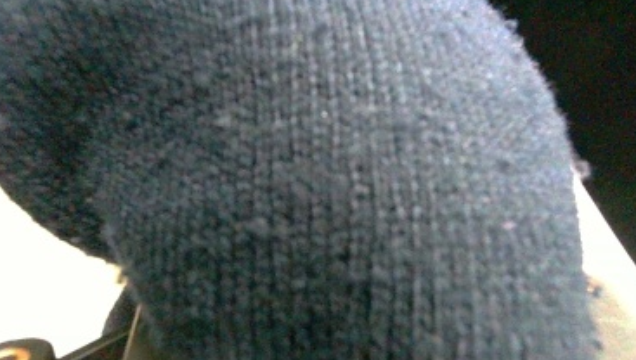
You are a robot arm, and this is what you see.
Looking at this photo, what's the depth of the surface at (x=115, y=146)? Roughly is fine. 6 centimeters
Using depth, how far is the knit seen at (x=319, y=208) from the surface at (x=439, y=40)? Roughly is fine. 3 centimeters
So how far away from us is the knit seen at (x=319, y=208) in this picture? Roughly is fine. 5 centimeters
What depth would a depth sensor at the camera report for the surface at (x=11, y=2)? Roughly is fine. 6 centimeters
